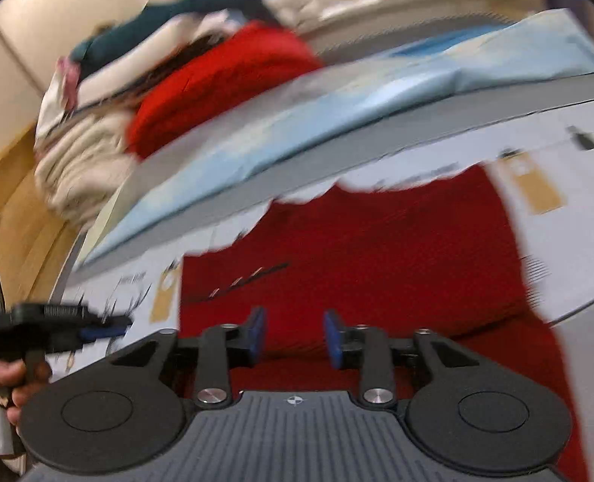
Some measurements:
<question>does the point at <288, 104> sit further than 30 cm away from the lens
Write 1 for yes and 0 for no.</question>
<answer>1</answer>
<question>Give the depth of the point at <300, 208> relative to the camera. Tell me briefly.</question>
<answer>41.8 cm.</answer>
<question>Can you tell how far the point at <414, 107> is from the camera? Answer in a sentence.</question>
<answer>Its depth is about 47.0 cm.</answer>
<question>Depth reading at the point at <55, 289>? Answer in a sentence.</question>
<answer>The camera is 85.0 cm from the point at <55, 289>.</answer>
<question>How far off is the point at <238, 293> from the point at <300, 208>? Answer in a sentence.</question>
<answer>That's roughly 15.6 cm.</answer>
